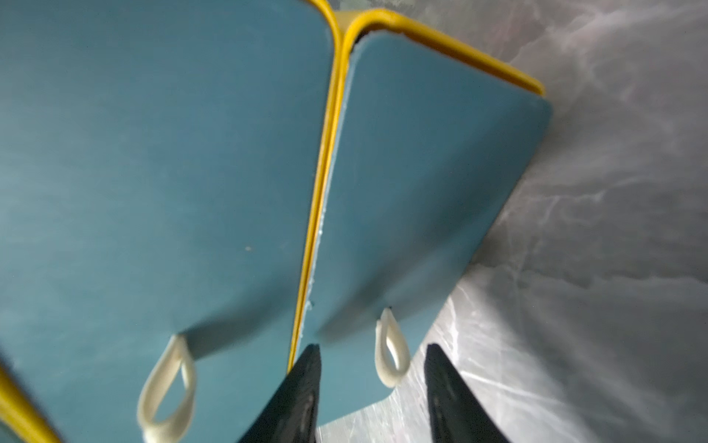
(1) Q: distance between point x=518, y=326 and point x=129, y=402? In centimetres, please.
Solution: 14.1 cm.
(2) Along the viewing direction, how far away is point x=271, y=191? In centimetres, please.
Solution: 6.3 cm.
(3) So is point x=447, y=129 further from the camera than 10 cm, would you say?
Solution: No.
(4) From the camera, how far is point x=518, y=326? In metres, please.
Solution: 0.097 m.
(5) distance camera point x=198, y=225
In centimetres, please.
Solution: 6.0 cm.
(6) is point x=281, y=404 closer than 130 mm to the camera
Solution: Yes.
